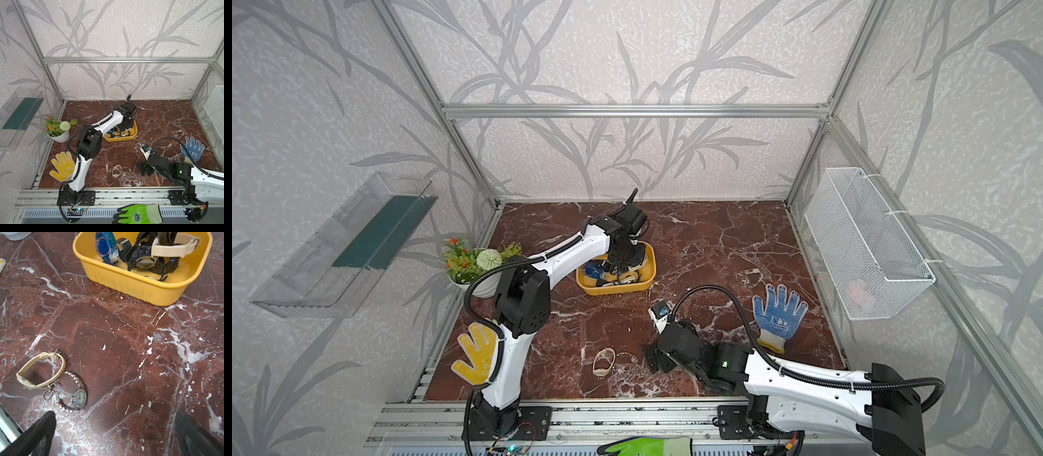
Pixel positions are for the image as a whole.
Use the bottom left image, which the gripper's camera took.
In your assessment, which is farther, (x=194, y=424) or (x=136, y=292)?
(x=136, y=292)

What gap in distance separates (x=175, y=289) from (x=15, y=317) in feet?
1.095

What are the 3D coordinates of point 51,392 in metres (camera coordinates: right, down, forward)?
(-0.105, 0.078, 0.220)

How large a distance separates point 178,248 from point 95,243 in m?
0.194

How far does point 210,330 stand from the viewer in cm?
22.8

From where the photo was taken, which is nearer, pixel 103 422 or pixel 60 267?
pixel 103 422

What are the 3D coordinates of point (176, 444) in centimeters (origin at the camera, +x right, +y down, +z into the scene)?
(9.0, 13.2, 17.4)

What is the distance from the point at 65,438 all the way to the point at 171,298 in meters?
0.278

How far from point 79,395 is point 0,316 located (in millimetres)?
264

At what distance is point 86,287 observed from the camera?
0.301 m

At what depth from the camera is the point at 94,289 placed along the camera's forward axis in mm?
295

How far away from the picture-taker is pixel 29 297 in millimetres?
308

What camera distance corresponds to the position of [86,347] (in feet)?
0.802

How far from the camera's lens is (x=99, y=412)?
200mm

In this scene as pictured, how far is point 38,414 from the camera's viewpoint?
0.687ft

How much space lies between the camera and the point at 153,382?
0.207 m

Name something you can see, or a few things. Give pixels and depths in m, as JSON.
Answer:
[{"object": "cream-strapped watch", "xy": [42, 371], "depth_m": 0.236}, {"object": "silver jewelled watch", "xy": [78, 398], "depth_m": 0.196}, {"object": "yellow storage box", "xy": [133, 284], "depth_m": 0.232}, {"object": "cream watch", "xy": [168, 251], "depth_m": 0.209}]

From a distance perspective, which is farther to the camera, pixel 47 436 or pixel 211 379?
pixel 211 379
